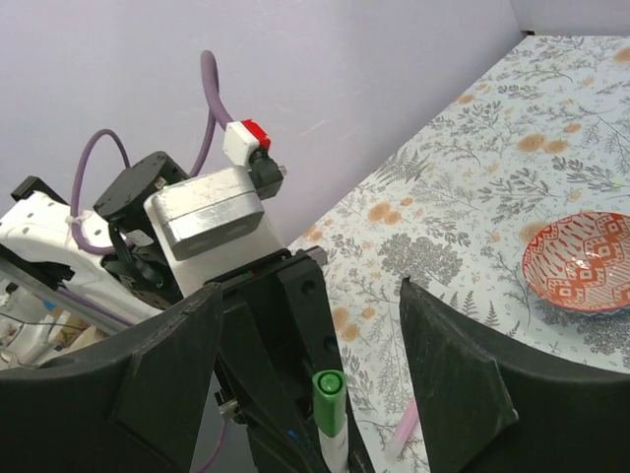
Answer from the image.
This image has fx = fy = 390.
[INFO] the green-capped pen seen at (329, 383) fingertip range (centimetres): 3.4
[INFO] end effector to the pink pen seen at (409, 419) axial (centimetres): 4.3
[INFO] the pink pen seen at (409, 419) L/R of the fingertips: right
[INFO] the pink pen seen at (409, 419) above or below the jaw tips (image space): below
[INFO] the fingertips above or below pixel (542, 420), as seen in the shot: above
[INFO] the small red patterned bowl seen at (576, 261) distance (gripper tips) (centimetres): 39.7
